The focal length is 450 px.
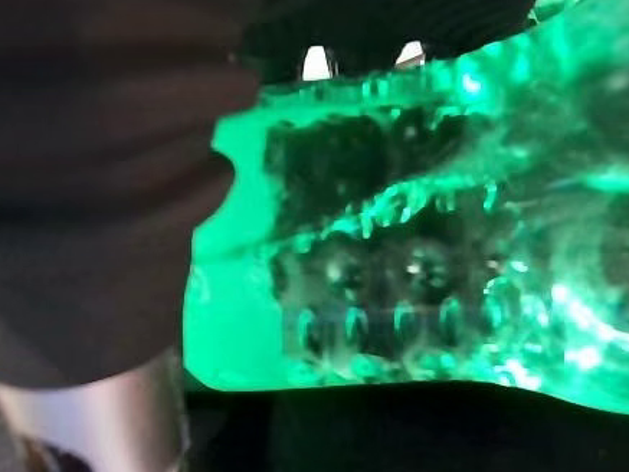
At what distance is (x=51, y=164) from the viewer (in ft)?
0.186

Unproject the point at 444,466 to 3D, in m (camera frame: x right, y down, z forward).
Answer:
(0.039, 0.070, 0.132)

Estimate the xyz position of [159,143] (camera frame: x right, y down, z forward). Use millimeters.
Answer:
(-21, -12, 62)

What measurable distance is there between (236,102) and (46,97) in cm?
2.6

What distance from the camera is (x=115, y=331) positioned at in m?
0.073

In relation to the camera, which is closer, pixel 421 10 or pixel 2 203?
pixel 2 203

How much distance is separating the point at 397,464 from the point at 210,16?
12.7 cm

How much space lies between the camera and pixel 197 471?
4.98 inches

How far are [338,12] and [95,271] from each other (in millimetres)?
65

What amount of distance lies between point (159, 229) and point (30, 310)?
2.3cm

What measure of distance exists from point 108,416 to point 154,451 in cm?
1.5

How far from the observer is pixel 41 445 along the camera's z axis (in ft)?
0.259

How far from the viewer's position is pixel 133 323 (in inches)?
2.89

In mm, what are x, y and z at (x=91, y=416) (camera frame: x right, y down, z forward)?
(-41, 33, 77)

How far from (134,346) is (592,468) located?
0.135m

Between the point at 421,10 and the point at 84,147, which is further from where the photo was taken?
the point at 421,10

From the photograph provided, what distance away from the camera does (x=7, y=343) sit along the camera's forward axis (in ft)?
0.225

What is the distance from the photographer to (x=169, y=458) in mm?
90

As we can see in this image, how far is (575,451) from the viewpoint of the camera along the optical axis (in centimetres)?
13.1

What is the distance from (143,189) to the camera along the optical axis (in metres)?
0.064
